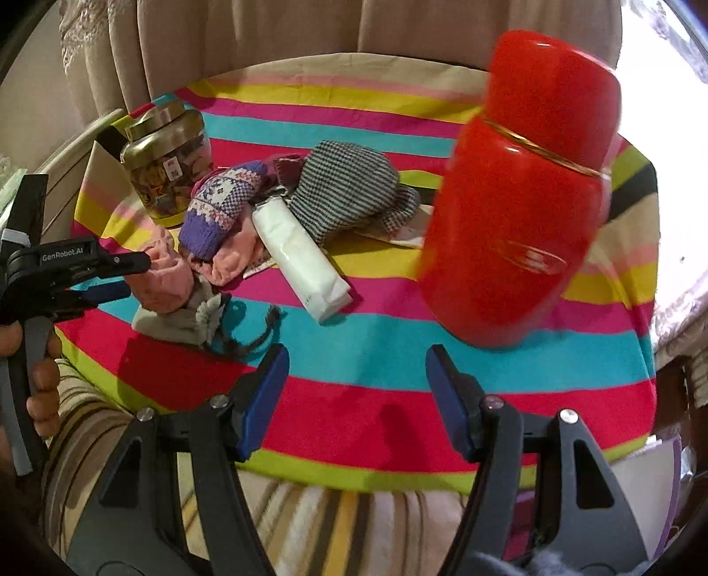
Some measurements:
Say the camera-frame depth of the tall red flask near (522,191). Approx. 119 mm
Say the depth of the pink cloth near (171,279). Approx. 197 mm
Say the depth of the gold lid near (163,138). Approx. 244 mm
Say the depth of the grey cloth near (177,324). Approx. 223 mm
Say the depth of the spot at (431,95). Approx. 429 mm
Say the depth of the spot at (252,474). Approx. 147 mm
